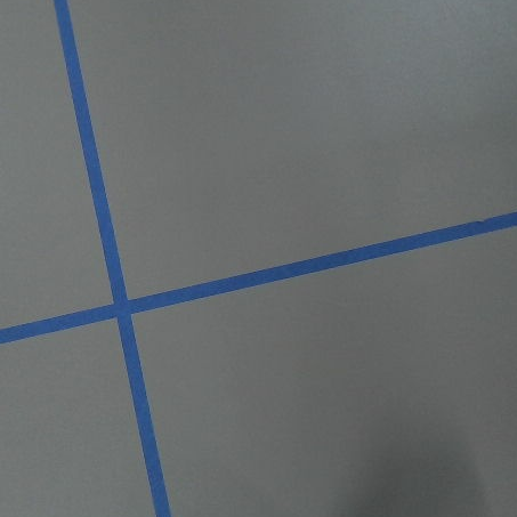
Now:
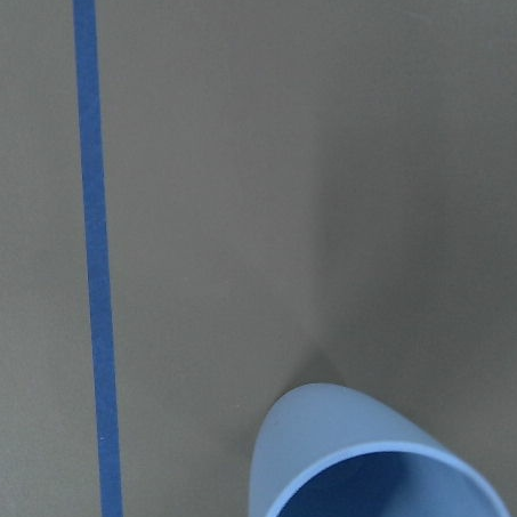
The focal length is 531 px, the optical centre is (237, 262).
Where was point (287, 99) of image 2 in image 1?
[269, 379]
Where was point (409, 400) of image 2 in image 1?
out of view
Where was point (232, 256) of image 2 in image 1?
[253, 491]
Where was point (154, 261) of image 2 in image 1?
[202, 506]
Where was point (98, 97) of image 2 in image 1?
[148, 402]
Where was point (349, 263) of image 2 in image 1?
[333, 480]
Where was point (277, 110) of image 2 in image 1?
[264, 387]
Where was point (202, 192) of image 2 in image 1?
[225, 451]
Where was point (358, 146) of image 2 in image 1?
[322, 400]
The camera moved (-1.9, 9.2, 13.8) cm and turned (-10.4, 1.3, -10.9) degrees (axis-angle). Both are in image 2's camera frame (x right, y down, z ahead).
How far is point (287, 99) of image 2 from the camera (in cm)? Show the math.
Match in image 1: (269, 379)
Lens distortion: small
With the camera's turn undone = (269, 379) rotated by (10.4, -1.3, 10.9) degrees = (243, 284)
Parallax in y = 284 − 99 = 185 px
Pixels from centre = 284 − 262 = 22 px
Depth = (focal length × move down − pixels from centre × move ahead) / parallax = (531 × 9.2 − 22 × 13.8) / 185 = (4885.2 − 303.6) / 185 = 4581.6 / 185 = 24.8 cm
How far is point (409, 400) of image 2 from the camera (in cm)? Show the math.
Match in image 1: out of view, so can't triangulate
Depth by eye ≈ 26.0 cm
